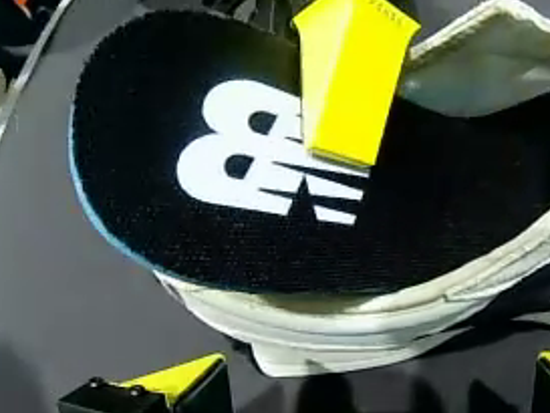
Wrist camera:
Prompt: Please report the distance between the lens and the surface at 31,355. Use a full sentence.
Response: The distance between the camera and the surface at 31,355 comes out to 9.4 inches.

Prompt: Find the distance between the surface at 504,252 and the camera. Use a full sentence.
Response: The distance from the camera to the surface at 504,252 is 3.4 inches.

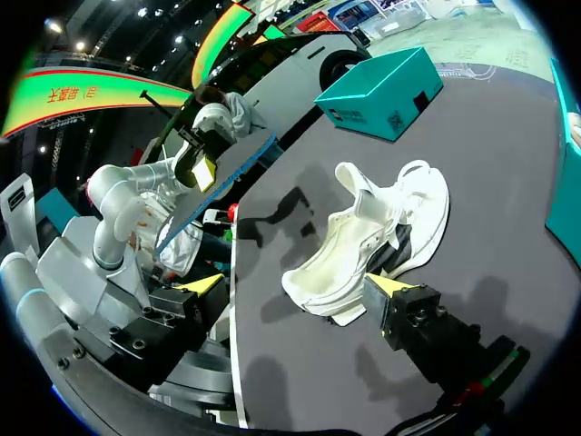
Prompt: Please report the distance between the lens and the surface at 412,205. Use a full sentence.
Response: The distance between the camera and the surface at 412,205 comes out to 8.5 inches.

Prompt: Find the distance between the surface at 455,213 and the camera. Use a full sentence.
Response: The distance from the camera to the surface at 455,213 is 8.6 inches.

